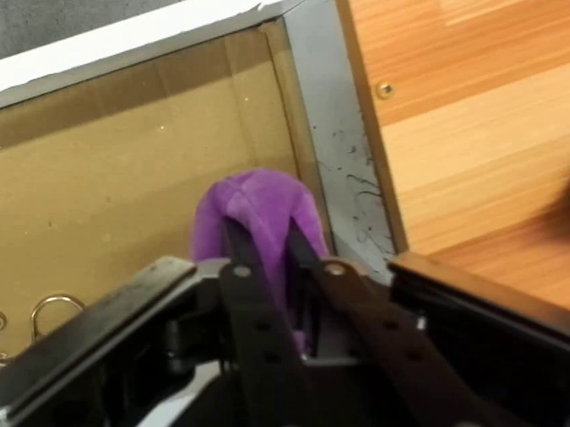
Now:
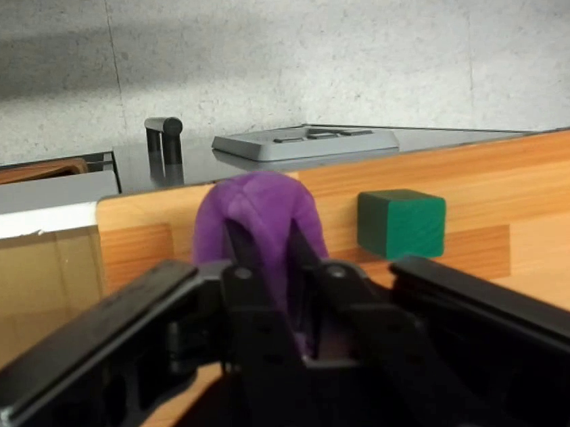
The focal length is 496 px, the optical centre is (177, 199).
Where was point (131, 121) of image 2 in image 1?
hidden
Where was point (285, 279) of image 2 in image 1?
on the gripper
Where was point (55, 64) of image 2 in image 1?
out of view
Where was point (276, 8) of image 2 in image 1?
out of view
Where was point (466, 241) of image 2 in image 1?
out of view
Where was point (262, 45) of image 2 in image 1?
out of view
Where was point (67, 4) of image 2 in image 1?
out of view
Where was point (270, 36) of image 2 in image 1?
out of view
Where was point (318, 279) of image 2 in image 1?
on the gripper
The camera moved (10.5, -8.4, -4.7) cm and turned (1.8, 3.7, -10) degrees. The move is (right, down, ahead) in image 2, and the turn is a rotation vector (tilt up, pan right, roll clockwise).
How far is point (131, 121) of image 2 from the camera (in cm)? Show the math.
In image 1: hidden, so can't triangulate
Depth by eye ≈ 85.1 cm
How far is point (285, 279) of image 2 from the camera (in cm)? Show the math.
In image 1: it moves with the camera, so can't triangulate
Depth by eye ≈ 15.0 cm
